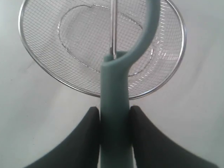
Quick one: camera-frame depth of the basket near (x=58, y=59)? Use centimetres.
roughly 37.0 cm

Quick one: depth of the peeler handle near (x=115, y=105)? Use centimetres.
roughly 10.4 cm

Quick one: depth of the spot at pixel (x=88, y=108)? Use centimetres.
roughly 34.9 cm

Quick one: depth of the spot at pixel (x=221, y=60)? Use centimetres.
roughly 30.9 cm

